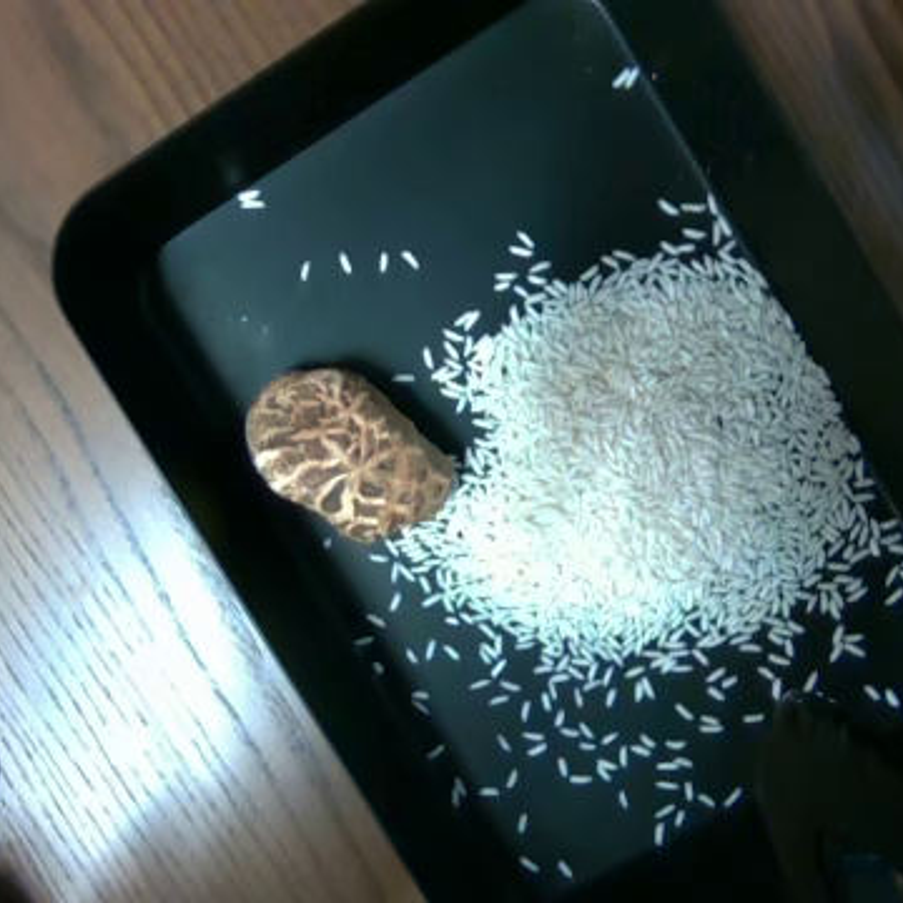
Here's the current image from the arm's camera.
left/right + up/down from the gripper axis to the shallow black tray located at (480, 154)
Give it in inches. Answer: 1.2 right, then 1.8 up
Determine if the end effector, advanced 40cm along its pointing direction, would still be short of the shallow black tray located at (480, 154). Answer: No
